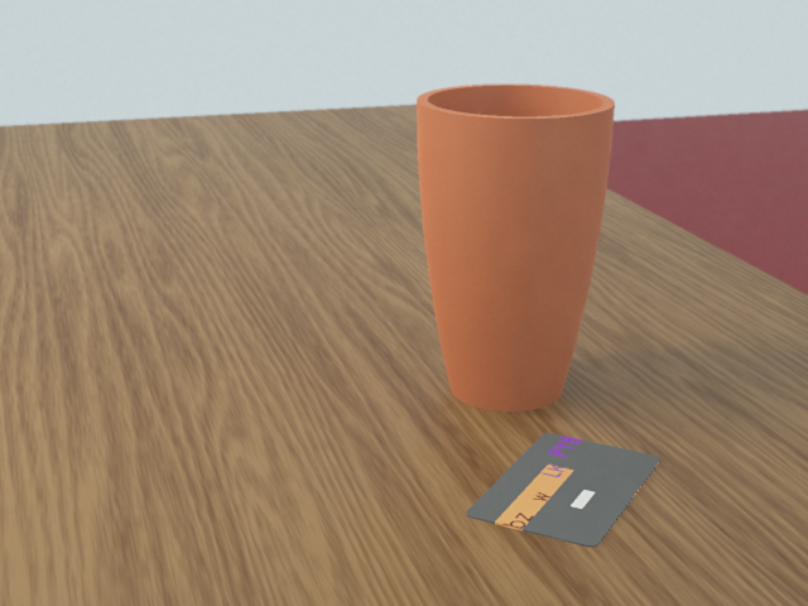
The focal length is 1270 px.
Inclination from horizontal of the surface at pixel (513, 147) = 89 degrees
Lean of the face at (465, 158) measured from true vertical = 2 degrees
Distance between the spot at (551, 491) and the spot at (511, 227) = 0.114 m
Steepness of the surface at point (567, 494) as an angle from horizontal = 0 degrees
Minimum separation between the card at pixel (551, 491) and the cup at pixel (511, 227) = 0.027 m
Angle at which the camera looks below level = 19 degrees
